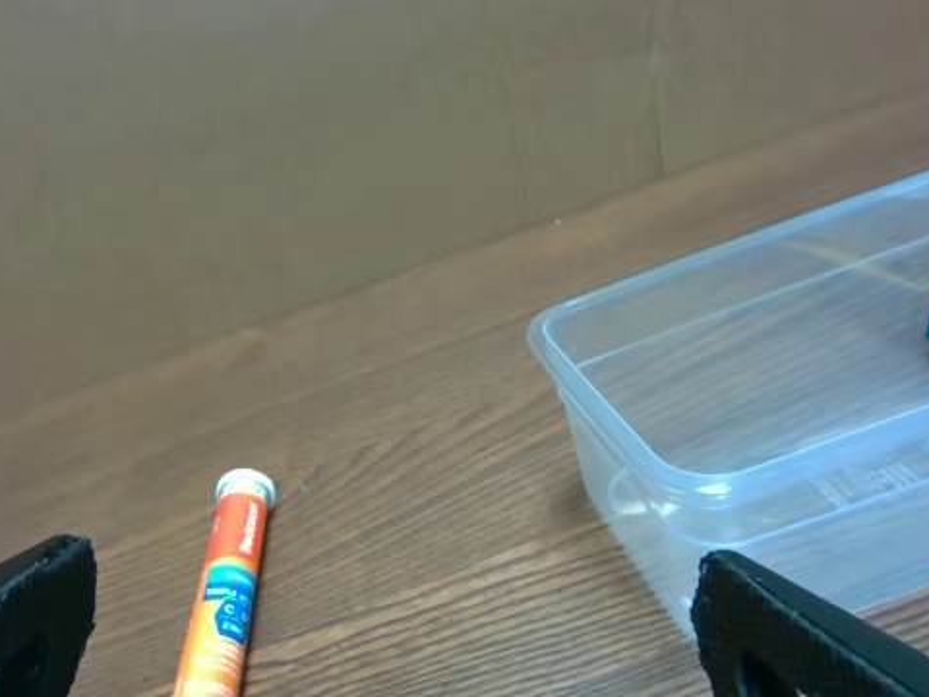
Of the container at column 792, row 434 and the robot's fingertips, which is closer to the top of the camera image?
the container at column 792, row 434
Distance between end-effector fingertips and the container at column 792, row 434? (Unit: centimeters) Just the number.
29
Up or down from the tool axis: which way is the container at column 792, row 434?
down
